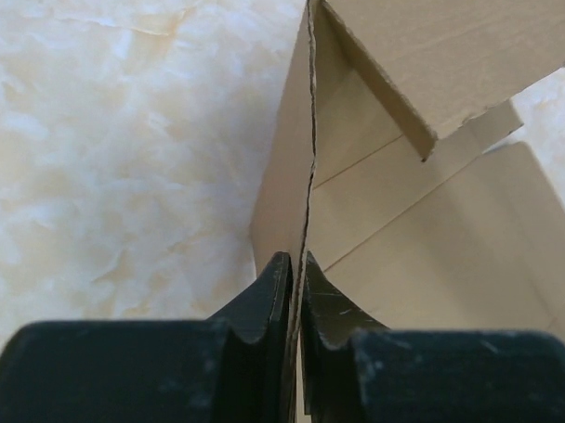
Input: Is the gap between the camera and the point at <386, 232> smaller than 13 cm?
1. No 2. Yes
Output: 1
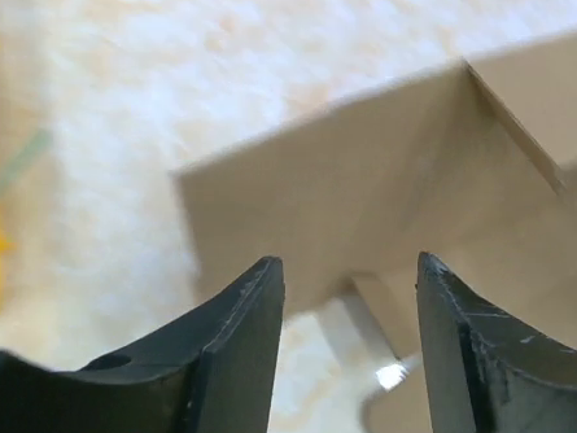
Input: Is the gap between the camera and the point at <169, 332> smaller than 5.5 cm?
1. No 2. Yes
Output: 1
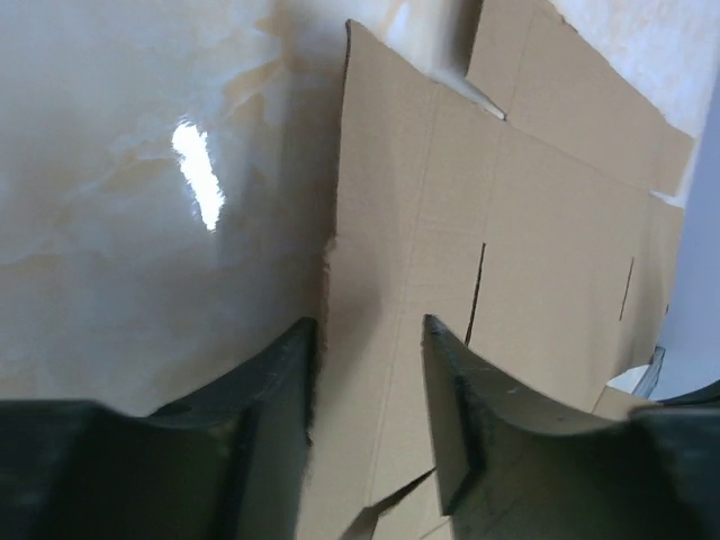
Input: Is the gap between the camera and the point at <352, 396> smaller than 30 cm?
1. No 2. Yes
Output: 2
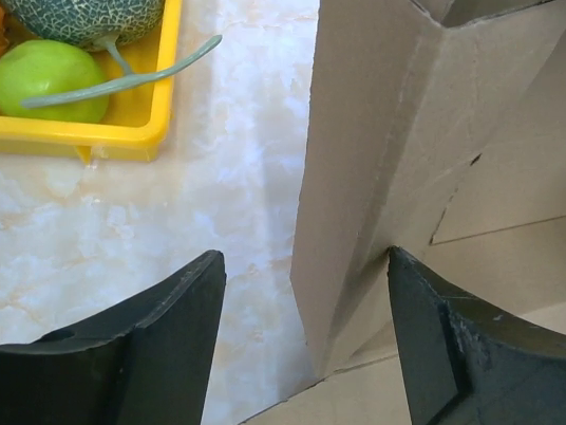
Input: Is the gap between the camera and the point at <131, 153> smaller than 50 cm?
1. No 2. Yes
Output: 2
